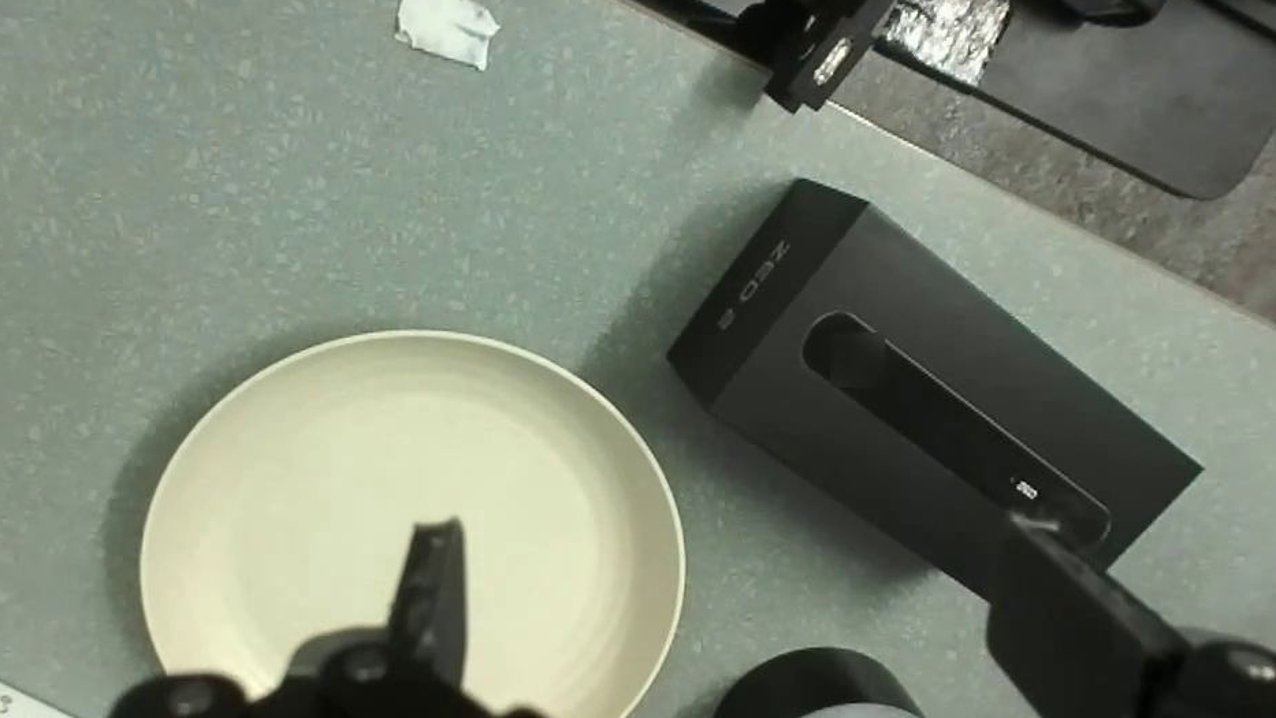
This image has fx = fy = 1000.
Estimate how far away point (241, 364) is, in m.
0.46
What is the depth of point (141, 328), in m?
0.45
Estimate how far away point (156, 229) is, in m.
0.44
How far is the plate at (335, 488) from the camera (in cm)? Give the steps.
Actual size ≈ 24.4 cm
Edges: (157, 486), (685, 560)
Apparent size = sqrt((685 - 157)^2 + (560 - 486)^2) = 533 px
Distance from the camera = focal length * actual size / apparent size = 1000 * 24.4 / 533 = 45.8 cm
